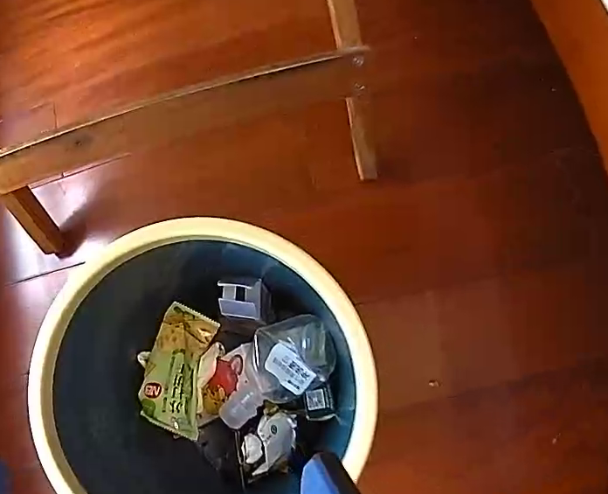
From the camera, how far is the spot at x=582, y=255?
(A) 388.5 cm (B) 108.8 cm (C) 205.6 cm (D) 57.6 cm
(D)
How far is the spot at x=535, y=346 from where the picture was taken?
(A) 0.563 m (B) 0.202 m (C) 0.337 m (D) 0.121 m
(A)
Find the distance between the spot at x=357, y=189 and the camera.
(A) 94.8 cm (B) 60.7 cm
(B)
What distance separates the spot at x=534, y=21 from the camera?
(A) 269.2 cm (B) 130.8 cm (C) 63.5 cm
(C)
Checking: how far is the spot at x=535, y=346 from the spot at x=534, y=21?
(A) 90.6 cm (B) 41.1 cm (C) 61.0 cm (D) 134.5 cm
(B)
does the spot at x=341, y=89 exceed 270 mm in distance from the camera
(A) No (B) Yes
(B)
